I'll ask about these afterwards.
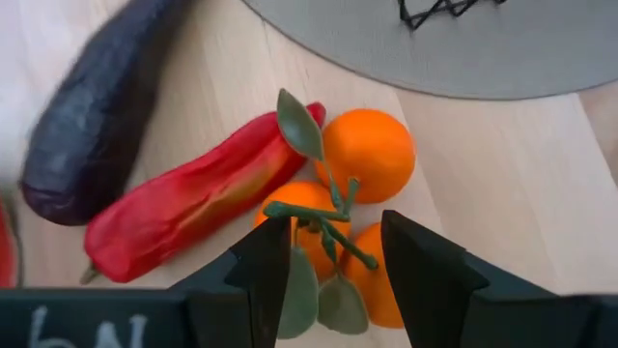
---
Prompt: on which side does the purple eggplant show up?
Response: Left.

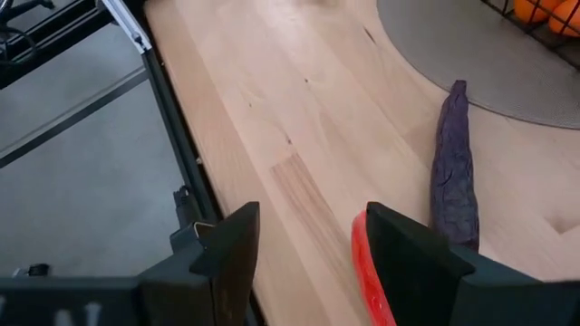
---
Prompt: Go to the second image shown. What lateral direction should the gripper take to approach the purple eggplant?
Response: Right.

